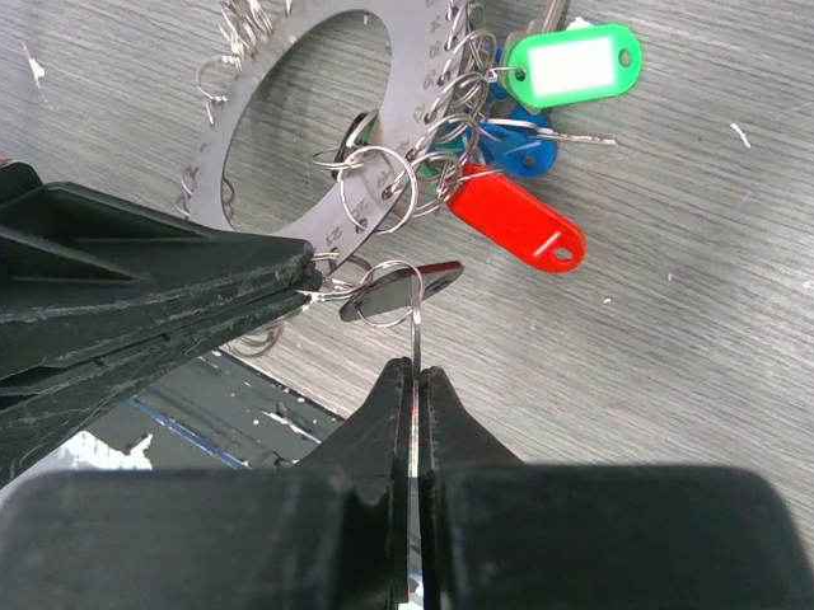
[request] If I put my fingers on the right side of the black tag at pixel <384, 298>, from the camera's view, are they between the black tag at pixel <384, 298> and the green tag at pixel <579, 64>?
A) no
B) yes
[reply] B
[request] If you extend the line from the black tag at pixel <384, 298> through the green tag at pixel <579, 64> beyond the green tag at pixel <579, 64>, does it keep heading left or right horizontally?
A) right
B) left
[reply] A
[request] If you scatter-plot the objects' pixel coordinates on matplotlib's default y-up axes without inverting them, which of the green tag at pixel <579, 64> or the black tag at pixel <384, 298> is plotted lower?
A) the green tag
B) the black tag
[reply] A
